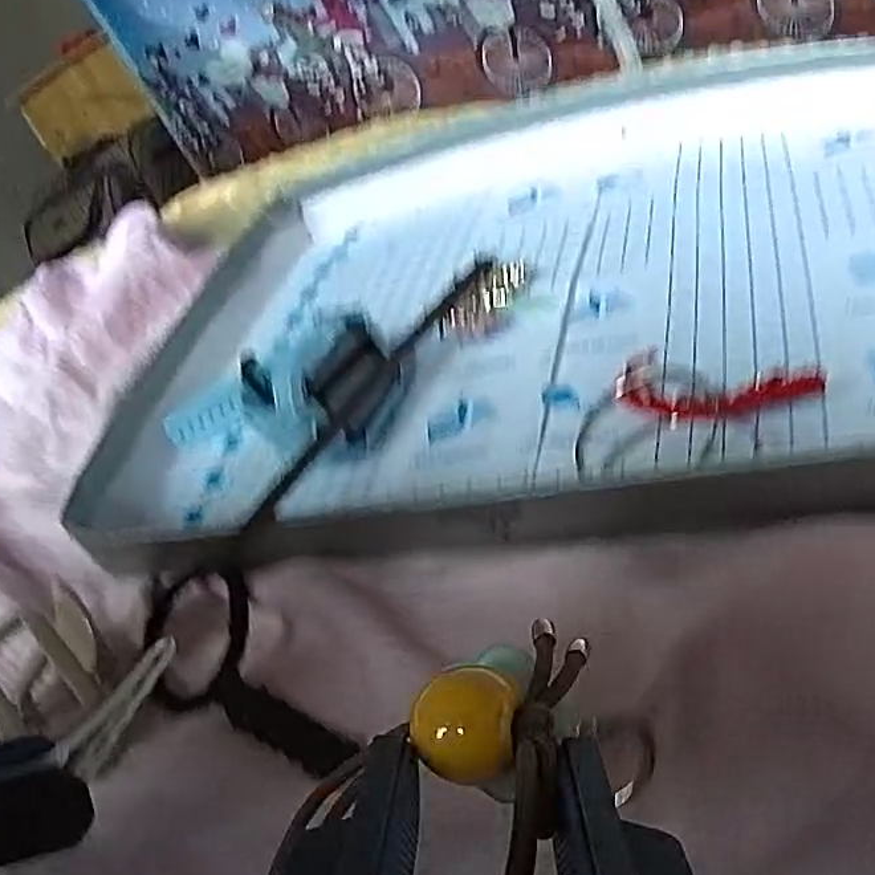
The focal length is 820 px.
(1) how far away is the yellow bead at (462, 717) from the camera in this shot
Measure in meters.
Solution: about 0.11m
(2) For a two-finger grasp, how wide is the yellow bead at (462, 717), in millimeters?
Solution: about 15mm
